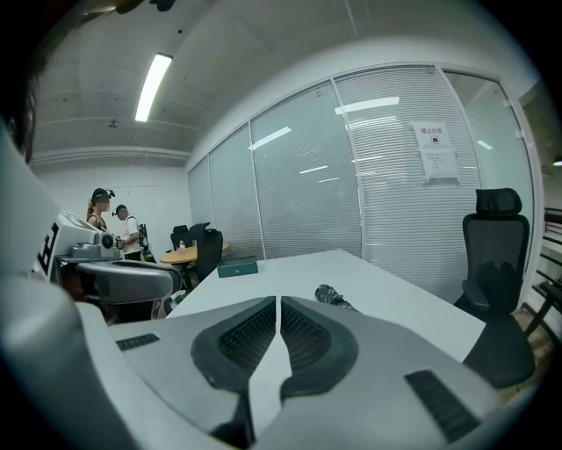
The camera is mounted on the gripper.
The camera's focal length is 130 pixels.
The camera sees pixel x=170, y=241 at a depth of 2.17 meters.
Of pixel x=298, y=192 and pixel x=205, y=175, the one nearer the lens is pixel x=298, y=192.
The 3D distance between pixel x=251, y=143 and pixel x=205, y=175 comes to 1.09 meters.
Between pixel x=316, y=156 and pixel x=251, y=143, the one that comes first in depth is pixel x=316, y=156.
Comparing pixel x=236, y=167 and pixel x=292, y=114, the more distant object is pixel x=236, y=167.
